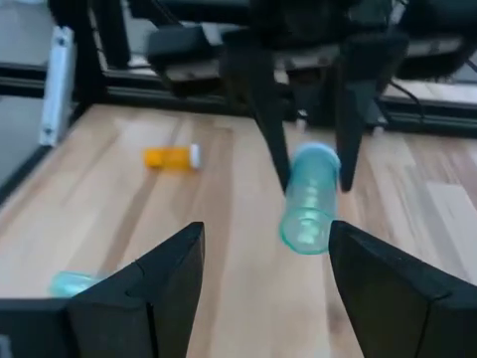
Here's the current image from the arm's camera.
Distance from the claw tips to the small orange bottle is estimated at 27.5 cm.
